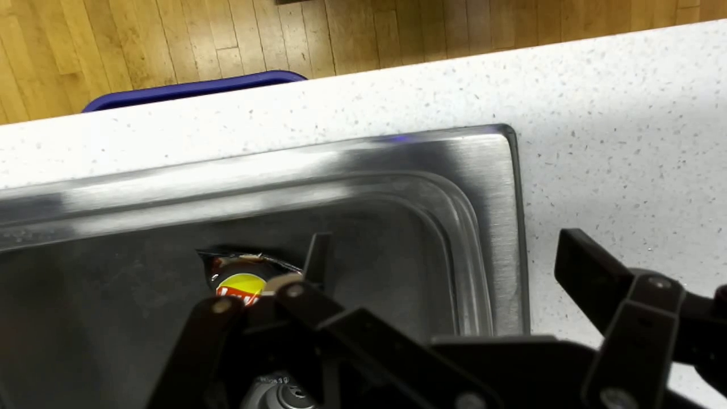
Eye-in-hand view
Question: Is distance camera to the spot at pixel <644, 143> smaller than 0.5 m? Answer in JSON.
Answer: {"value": true}

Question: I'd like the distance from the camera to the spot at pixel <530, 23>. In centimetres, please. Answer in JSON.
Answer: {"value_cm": 105.6}

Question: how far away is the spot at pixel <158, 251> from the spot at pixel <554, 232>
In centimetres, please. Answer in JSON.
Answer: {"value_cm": 36.5}

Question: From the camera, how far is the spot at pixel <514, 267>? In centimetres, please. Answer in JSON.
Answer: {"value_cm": 28.6}

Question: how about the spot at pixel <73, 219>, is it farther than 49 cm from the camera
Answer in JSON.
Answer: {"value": false}

